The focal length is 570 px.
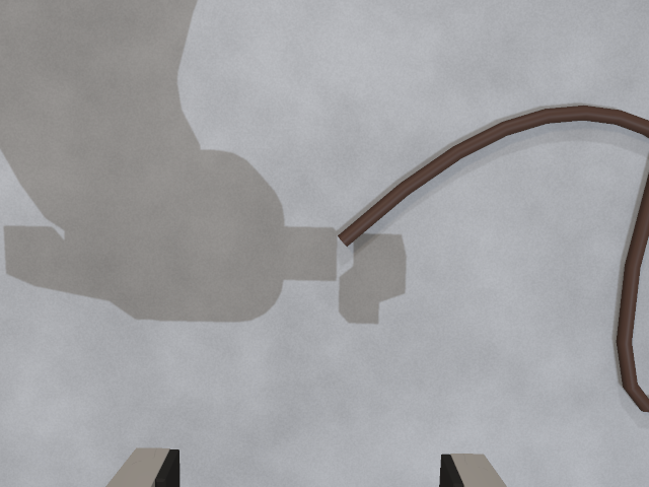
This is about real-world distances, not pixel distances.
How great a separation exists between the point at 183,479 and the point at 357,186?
5.29 inches

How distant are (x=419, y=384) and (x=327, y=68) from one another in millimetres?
125

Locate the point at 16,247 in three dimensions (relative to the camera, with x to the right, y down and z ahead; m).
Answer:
(-0.116, 0.001, 0.216)

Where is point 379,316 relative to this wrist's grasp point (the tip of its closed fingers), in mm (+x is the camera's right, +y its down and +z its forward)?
(25, -30, 74)

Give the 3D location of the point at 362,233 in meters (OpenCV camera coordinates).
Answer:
(0.014, -0.004, 0.215)

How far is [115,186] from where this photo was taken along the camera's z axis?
21.4 cm

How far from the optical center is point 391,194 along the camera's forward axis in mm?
211

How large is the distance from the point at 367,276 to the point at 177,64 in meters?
0.105

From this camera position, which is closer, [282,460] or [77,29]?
[77,29]

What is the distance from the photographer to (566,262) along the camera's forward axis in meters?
0.220

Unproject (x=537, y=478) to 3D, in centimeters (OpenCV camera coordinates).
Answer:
(8.6, 9.4, 23.0)

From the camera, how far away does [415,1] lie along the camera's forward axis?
8.19 inches

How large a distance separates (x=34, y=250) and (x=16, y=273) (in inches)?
0.45

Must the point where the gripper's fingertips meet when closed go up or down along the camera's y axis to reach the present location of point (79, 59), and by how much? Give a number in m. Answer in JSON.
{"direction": "up", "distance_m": 0.125}

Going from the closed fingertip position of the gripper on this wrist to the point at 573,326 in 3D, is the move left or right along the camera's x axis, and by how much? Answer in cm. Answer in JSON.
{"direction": "right", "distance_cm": 10.0}

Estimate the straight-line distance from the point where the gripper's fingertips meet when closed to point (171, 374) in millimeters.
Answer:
94

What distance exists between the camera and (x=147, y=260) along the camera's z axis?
218 mm

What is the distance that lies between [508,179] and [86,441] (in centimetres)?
19.2

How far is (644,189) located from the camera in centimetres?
21.5

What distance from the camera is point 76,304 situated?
21.9cm

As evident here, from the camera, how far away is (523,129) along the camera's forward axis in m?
0.210

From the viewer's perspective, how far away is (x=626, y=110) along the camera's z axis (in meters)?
0.214
